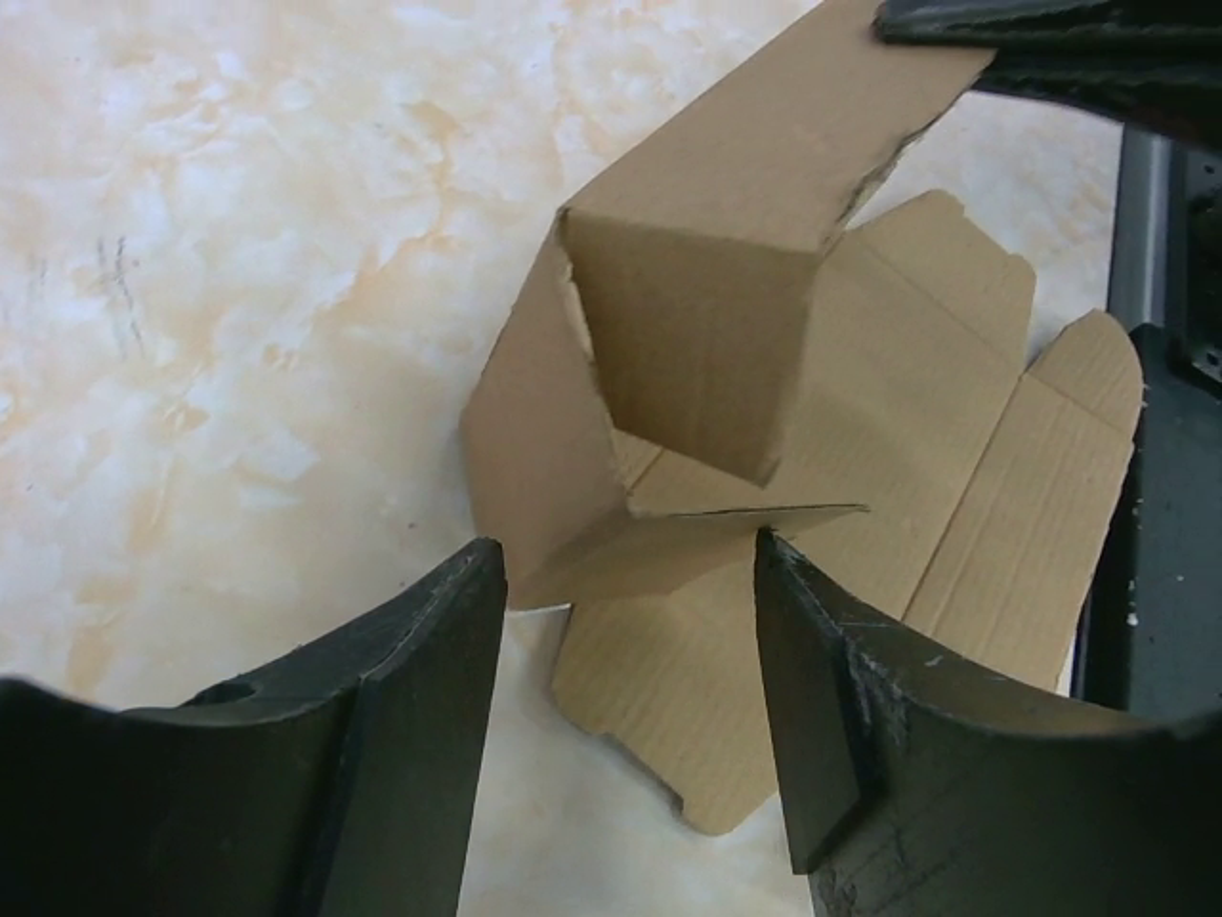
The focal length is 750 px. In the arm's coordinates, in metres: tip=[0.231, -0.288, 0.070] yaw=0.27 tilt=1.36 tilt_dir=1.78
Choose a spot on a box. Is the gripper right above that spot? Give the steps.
Box: at (726, 323)
Going straight down, the gripper lands at: (622, 559)
Error right in the image ~ 0.004 m
Error up in the image ~ 0.025 m
Image right, in the arm's axes = (cos(yaw), sin(yaw)) = (cos(0.27), sin(0.27)) = (0.964, 0.267)
Image up, in the arm's axes = (-sin(yaw), cos(yaw)) = (-0.267, 0.964)
Move = error right * image right + error up * image up = 0.004 * (0.964, 0.267) + 0.025 * (-0.267, 0.964) = (-0.003, 0.025) m
New position = tip + move = (0.231, -0.288) + (-0.003, 0.025) = (0.228, -0.263) m
Length of the move = sqrt((-0.003)**2 + 0.025**2) = 0.025 m
Lined up (within 0.02 m)? 0.025 >= 0.02, so no
